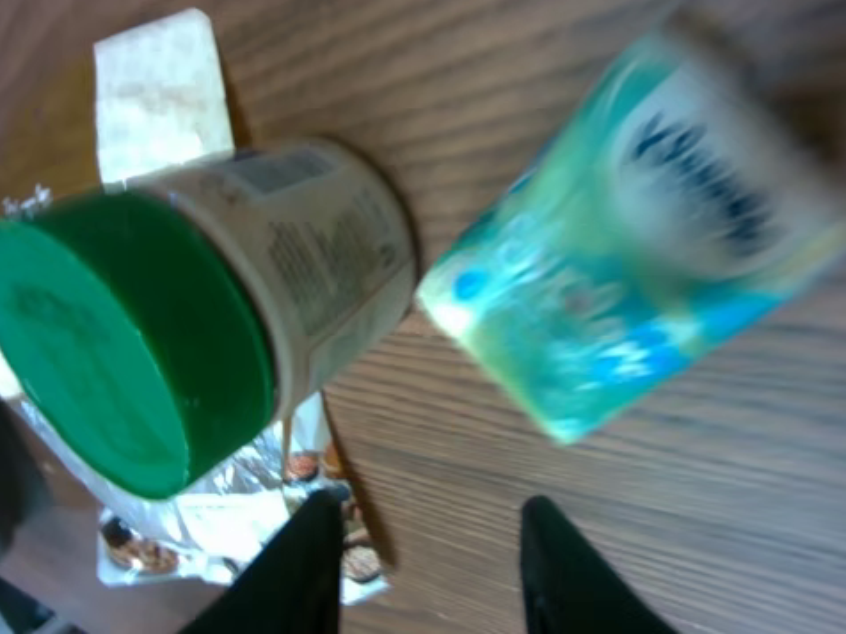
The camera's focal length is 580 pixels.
Input: open gripper how much for the packet seen at (667, 228)?
Output: approximately 4.8cm
Input: What's the physical length of the packet seen at (667, 228)?
Output: approximately 7.3cm
Input: Compute the depth of the green cap in camera coordinates.
Output: approximately 9.8cm
